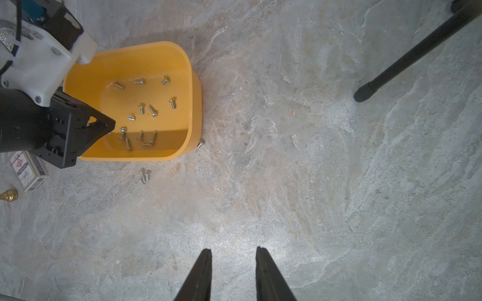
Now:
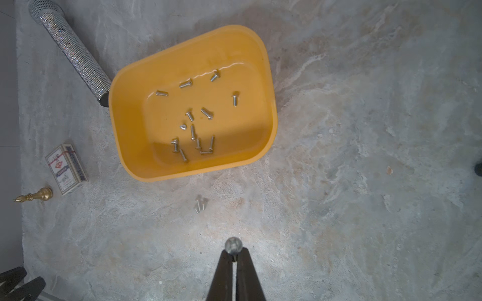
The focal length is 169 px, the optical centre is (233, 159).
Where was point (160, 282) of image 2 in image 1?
[118, 261]
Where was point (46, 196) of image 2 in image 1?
[10, 197]
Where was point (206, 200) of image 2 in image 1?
[149, 171]
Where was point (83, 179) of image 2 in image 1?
[42, 173]
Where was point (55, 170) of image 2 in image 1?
[16, 169]
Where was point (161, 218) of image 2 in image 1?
[113, 197]
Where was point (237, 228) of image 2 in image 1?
[178, 192]
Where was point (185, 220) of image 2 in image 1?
[134, 194]
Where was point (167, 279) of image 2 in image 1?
[123, 257]
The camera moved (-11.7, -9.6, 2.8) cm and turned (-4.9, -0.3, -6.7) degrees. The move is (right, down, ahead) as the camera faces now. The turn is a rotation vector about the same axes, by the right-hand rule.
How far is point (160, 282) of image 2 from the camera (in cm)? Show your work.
Match in image 1: (118, 261)
Lens distortion: small, but non-square pixels can throw off triangulation
Depth ≈ 35.2 cm
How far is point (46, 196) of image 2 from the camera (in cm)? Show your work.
Match in image 1: (10, 197)
Lens distortion: small
Corrected for the turn = (10, 197) rotated by (4.9, 0.3, 6.7) degrees = (12, 156)
Disparity in y = 156 - 196 = -40 px
Pixels from centre = 156 - 159 = -3 px
Depth = (focal length × move down - pixels from centre × move ahead) / disparity = (169 × (-9.6) - (-3) × 2.8) / (-40) = (-1622.4 - (-8.4)) / (-40) = -1614 / (-40) = 40.4 cm
